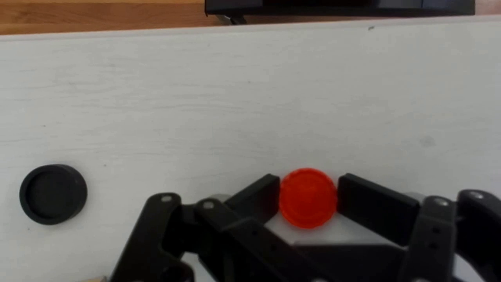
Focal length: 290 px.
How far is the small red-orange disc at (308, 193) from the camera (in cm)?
15.0
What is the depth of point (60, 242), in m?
0.156
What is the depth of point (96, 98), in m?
0.158
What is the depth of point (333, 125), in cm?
15.7
